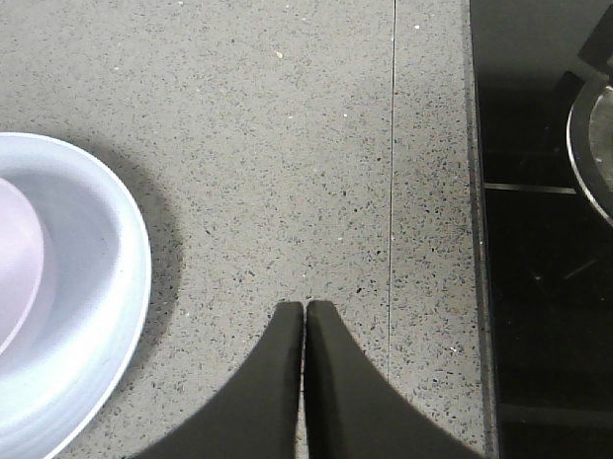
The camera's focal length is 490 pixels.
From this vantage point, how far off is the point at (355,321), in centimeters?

29.5 centimeters

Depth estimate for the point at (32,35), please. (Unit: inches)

16.2 inches

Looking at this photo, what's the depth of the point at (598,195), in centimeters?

32.0 centimeters

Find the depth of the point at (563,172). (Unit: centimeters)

33.2 centimeters

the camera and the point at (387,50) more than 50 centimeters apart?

no

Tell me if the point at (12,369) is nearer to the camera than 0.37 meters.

yes

